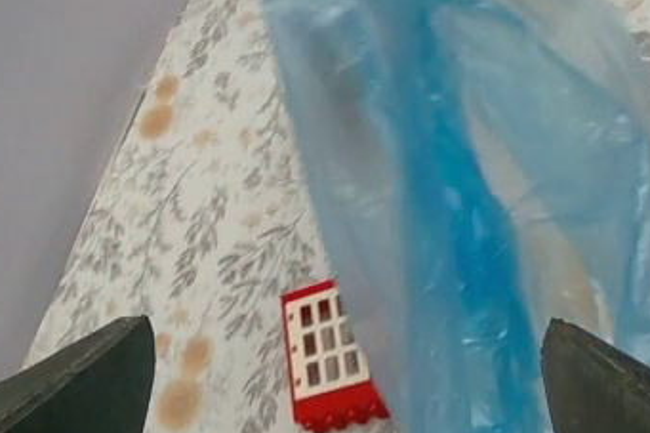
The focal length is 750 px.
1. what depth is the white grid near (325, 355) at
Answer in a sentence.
The depth of the white grid near (325, 355) is 51 cm.
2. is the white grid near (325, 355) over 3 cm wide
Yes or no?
Yes.
